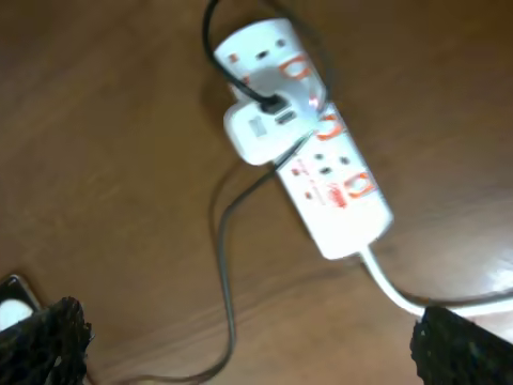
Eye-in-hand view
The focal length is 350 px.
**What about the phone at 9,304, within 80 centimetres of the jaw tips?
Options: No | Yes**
Yes

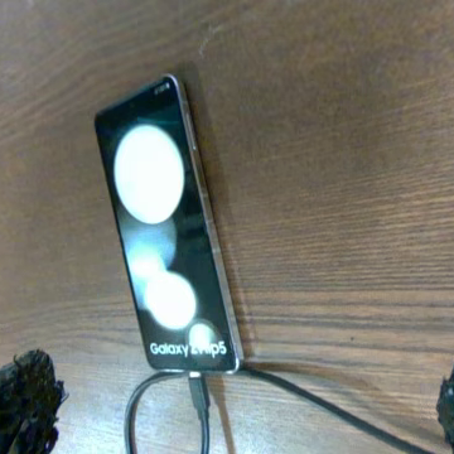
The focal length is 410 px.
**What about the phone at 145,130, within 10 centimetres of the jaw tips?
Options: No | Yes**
No

